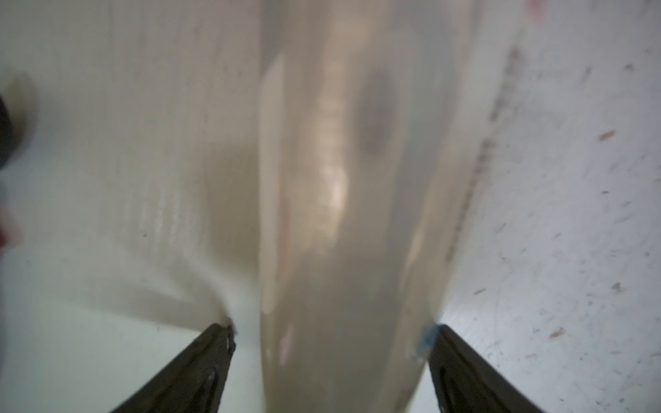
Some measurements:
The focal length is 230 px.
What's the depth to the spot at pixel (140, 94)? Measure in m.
About 0.066m from the camera.
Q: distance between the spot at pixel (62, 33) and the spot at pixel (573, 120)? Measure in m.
It's about 0.156m.
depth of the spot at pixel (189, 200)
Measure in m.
Somewhere near 0.078m.
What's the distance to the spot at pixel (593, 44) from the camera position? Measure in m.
It's 0.071m away.
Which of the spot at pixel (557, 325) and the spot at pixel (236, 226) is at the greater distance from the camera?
I think the spot at pixel (557, 325).
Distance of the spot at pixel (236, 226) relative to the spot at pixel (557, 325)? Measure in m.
I'd say 0.157m.
